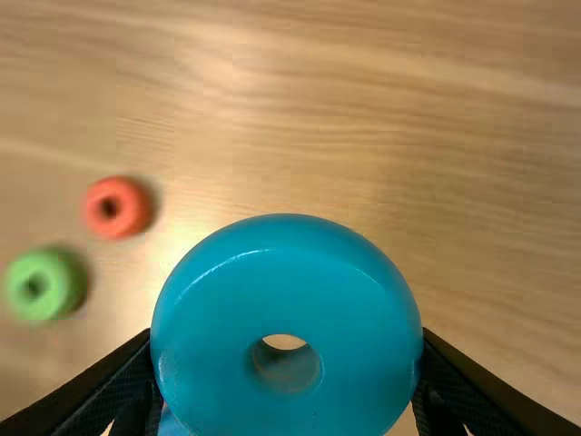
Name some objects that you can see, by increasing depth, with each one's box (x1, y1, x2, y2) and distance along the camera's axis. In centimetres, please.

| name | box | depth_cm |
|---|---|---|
| red ring | [84, 176, 152, 239] | 24.3 |
| green ring | [6, 249, 86, 322] | 25.5 |

